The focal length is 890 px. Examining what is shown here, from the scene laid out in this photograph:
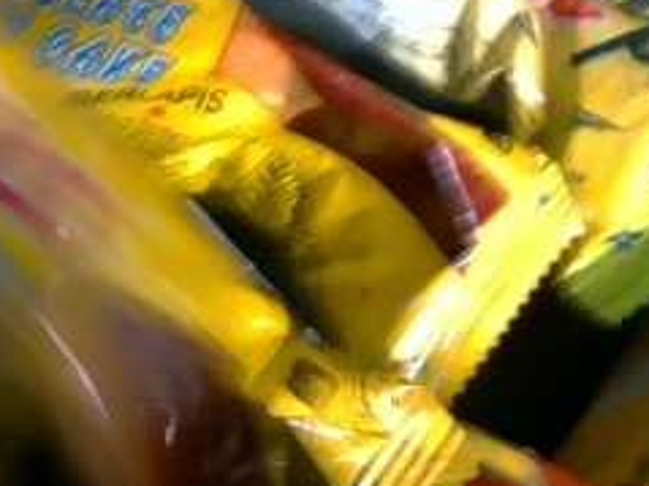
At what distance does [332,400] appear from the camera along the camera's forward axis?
0.091m

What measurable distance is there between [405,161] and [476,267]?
0.016 meters

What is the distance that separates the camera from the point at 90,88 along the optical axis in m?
0.104

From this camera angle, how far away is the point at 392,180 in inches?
4.60

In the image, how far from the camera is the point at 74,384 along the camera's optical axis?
0.254ft

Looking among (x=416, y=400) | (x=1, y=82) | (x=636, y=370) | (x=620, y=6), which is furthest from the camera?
(x=636, y=370)

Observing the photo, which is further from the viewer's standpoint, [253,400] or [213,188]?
[213,188]

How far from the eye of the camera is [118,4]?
0.353 feet

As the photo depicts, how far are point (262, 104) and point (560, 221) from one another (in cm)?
4.5

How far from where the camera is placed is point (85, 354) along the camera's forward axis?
78 millimetres

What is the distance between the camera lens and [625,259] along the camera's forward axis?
143 millimetres

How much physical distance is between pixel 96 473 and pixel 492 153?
6.8 centimetres

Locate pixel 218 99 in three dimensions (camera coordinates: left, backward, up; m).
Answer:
(0.014, -0.112, 0.018)

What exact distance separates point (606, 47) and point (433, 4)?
0.083 feet

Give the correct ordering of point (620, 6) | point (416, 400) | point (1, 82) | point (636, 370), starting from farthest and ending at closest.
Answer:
1. point (636, 370)
2. point (620, 6)
3. point (416, 400)
4. point (1, 82)

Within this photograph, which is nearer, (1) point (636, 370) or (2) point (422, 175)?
(2) point (422, 175)

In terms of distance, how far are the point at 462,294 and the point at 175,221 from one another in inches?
1.84

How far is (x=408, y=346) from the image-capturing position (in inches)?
4.34

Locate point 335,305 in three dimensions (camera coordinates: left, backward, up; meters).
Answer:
(-0.001, -0.111, -0.007)

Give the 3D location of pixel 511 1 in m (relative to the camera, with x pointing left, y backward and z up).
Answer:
(-0.027, -0.133, 0.036)

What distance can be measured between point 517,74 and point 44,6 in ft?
0.234

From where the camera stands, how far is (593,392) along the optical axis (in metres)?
0.172

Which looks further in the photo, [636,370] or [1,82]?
[636,370]
